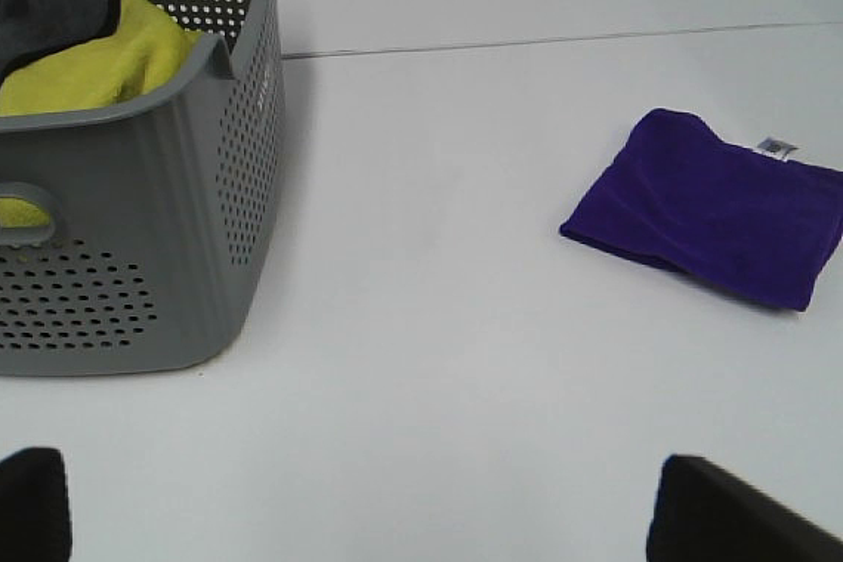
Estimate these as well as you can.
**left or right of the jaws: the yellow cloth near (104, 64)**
left

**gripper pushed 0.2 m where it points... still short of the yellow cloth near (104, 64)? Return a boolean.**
true

